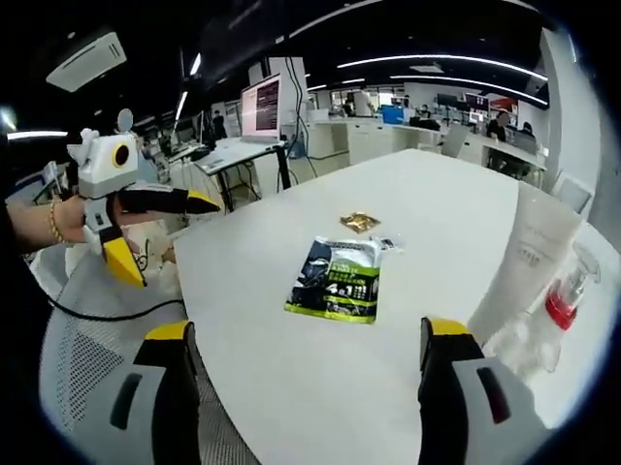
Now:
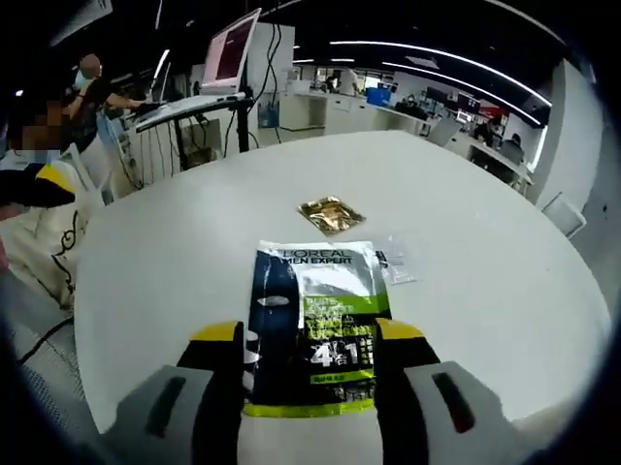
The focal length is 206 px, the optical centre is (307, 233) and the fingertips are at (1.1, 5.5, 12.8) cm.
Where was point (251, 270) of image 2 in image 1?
[309, 249]
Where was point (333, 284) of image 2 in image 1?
[350, 258]
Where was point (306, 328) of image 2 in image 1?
[328, 275]
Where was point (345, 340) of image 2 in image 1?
[347, 284]
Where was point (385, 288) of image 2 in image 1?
[380, 264]
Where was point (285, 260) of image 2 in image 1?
[328, 245]
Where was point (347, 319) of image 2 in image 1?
[352, 275]
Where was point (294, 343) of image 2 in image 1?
[320, 280]
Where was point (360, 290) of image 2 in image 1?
[365, 263]
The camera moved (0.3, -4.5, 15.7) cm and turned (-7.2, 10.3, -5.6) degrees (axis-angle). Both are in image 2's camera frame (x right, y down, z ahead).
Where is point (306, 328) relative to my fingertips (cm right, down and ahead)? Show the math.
In image 1: (328, 275)
Lens distortion: small
Without the rotation = (328, 275) rotated by (7.2, -10.3, 5.6) degrees = (288, 249)
Shift in y = 249 - 328 = -79 px
Pixels from centre = 249 - 233 = 16 px
Depth = (focal length * move down - pixels from centre * move ahead) / shift = (206 * (-4.5) - 16 * 15.7) / (-79) = (-927 - 251.2) / (-79) = -1178.2 / (-79) = 14.9 cm
Right of the camera ~ -0.1 cm
Down from the camera ~ 7.5 cm
From the fingertips = (right, down, depth) - fingertips = (-0.1, 7.5, 14.9) - (1.1, 5.5, 12.8) = (-1.2, 2.0, 2.1) cm
Between the fingers? no
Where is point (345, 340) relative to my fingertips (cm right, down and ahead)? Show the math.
In image 1: (347, 284)
Lens distortion: too large to triangulate
Estimated depth ~ 13.7 cm
Right of the camera ~ 2.8 cm
Down from the camera ~ 8.0 cm
From the fingertips = (right, down, depth) - fingertips = (2.8, 8.0, 13.7) - (1.1, 5.5, 12.8) = (1.7, 2.5, 0.9) cm
Between the fingers? no
